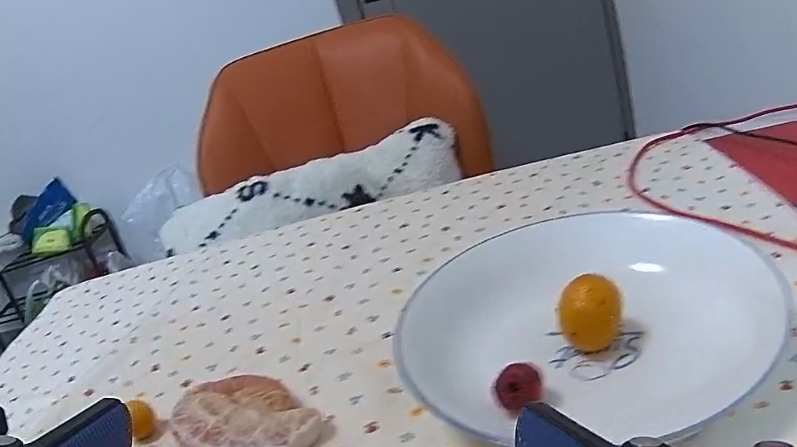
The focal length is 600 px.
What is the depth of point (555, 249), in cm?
35.7
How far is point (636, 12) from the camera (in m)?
1.51
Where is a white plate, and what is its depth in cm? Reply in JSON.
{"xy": [708, 305], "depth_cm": 27.6}
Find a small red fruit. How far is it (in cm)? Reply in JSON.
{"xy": [520, 385], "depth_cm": 26.4}
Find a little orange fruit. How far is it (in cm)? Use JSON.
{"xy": [592, 298], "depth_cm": 28.1}
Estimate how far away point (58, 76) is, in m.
1.91
